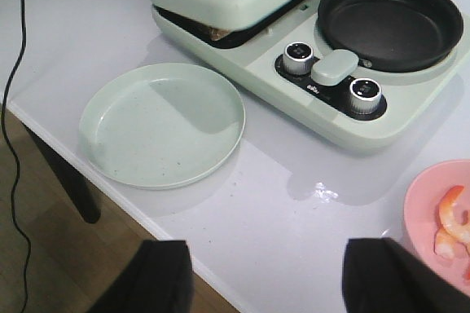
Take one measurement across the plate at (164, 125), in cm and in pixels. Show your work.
Physical size ≈ 18.4 cm
Edges: (79, 125), (243, 125)
Size in the image = 243 − 79 = 164 px
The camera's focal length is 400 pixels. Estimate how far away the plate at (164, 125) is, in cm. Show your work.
Distance = focal length × physical size ÷ size in the image = 400 × 18.4 ÷ 164 = 44.9 cm
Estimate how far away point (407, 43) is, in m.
0.478
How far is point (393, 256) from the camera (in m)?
0.102
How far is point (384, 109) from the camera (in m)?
0.407
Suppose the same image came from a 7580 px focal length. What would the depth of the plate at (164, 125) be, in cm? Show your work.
Distance = focal length × physical size ÷ size in the image = 7580 × 18.4 ÷ 164 = 850.4 cm
